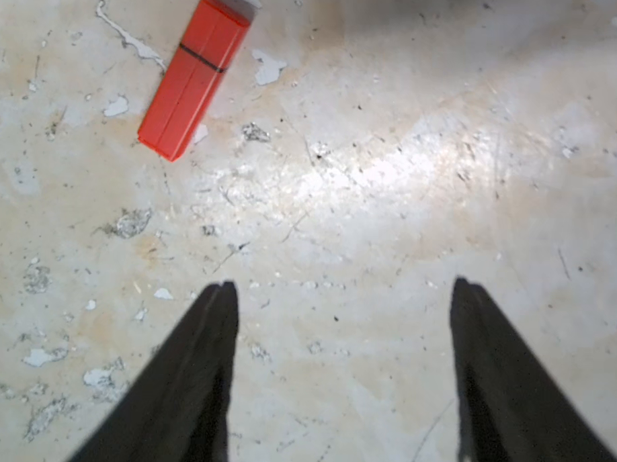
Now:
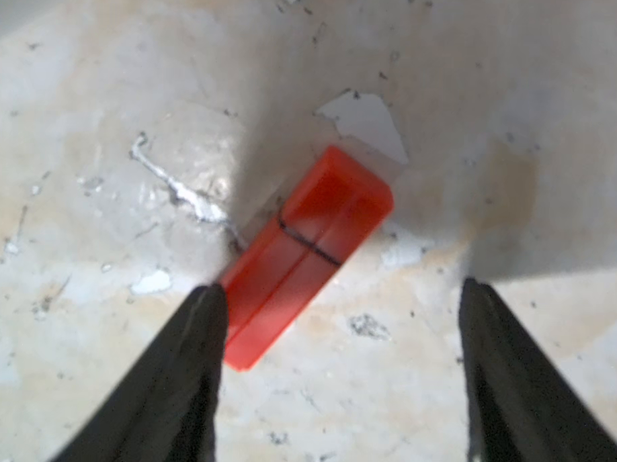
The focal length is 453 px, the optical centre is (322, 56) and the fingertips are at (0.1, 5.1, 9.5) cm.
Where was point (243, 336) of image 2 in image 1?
[168, 132]
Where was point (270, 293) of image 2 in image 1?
[180, 96]
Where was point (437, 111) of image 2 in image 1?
out of view
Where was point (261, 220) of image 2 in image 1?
[174, 51]
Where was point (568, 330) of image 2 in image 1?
[387, 127]
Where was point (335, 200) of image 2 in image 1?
[211, 26]
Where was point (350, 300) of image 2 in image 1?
[240, 112]
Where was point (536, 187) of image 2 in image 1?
[343, 17]
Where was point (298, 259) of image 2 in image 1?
[194, 69]
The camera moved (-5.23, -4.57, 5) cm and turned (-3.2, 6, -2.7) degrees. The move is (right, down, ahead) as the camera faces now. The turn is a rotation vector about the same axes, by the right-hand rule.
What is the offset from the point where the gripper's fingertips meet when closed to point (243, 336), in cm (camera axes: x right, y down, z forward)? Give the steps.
Match in image 1: (168, 132)
Lens distortion: small
Without the rotation = (168, 132) rotated by (3.2, -6, 2.7) degrees = (111, 100)
Disparity in y = 100 − 336 = -236 px
Pixels from centre = 100 − 56 = 44 px
Depth = (focal length × move down − pixels from centre × move ahead) ÷ disparity = (453 × (-4.57) − 44 × 5) ÷ (-236) = (-2070.21 − 220) ÷ (-236) = -2290.21 ÷ (-236) = 9.7 cm
Right of the camera ≈ -1.7 cm
Down from the camera ≈ 5.6 cm
Offset = (right, down, depth) − fingertips = (-1.7, 5.6, 9.7) − (0.1, 5.1, 9.5) = (-1.8, 0.5, 0.2) cm
Between the fingers? yes
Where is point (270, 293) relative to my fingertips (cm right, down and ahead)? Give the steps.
Match in image 1: (180, 96)
Lens distortion: small
Without the rotation = (180, 96) rotated by (3.2, -6, 2.7) degrees = (125, 64)
Disparity in y = 64 − 293 = -229 px
Pixels from centre = 64 − 56 = 8 px
Depth = (focal length × move down − pixels from centre × move ahead) ÷ disparity = (453 × (-4.57) − 8 × 5) ÷ (-229) = (-2070.21 − 40) ÷ (-229) = -2110.21 ÷ (-229) = 9.2 cm
Right of the camera ≈ -1.1 cm
Down from the camera ≈ 4.5 cm
Offset = (right, down, depth) − fingertips = (-1.1, 4.5, 9.2) − (0.1, 5.1, 9.5) = (-1.2, -0.6, -0.3) cm
Between the fingers? yes
